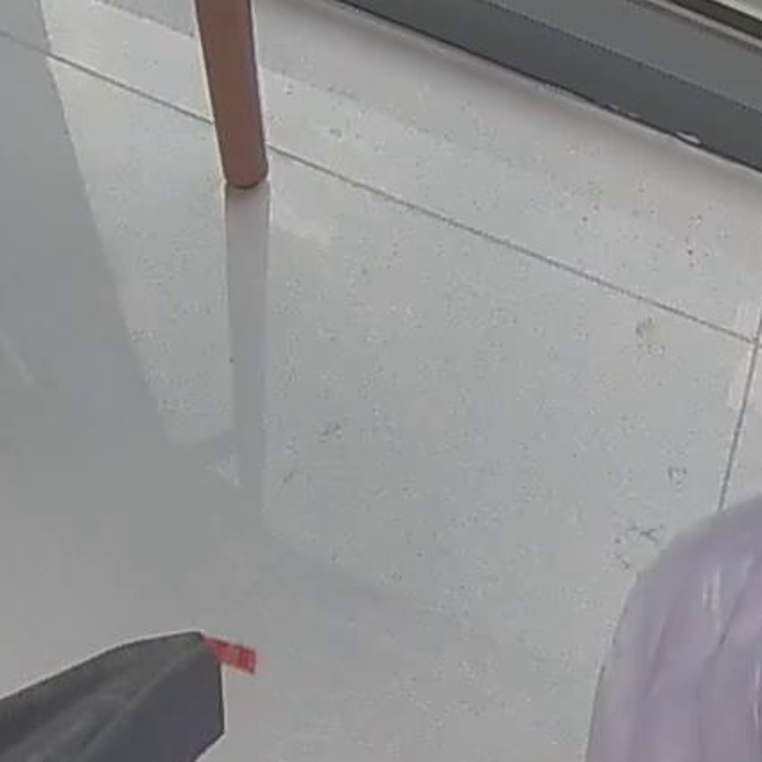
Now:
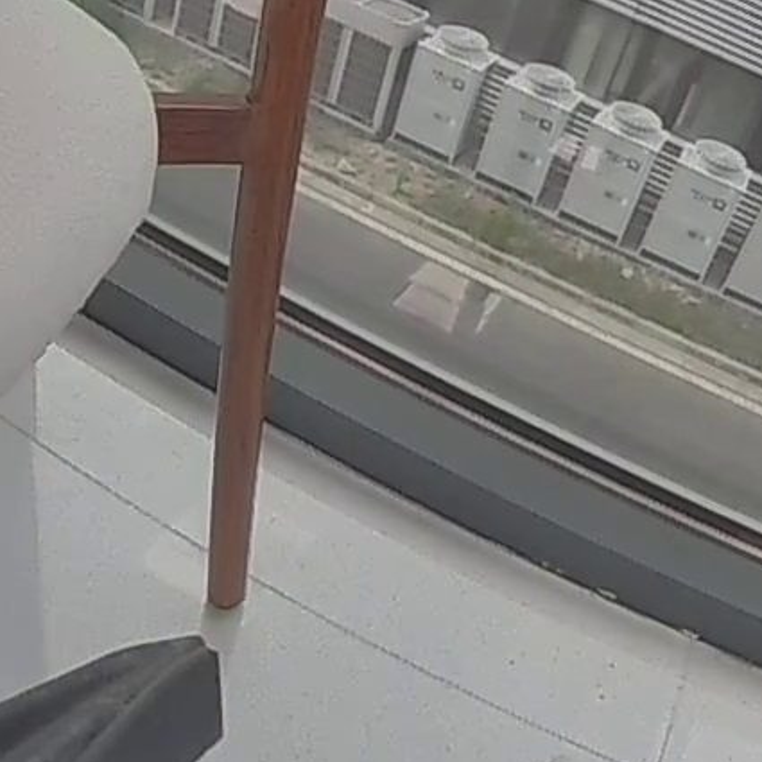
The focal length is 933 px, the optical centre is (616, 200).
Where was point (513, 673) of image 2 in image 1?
[592, 231]
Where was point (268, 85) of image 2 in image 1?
out of view
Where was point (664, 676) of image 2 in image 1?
out of view
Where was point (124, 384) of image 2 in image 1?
out of view
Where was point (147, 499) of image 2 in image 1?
[154, 82]
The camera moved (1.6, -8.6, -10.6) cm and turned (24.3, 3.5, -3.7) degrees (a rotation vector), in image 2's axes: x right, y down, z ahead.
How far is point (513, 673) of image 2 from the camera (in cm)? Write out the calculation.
In image 1: (592, 231)
Lens distortion: too large to triangulate
Estimated depth ≈ 63.9 cm
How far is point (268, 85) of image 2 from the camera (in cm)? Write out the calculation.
In image 1: out of view, so can't triangulate
Estimated depth ≈ 40.3 cm
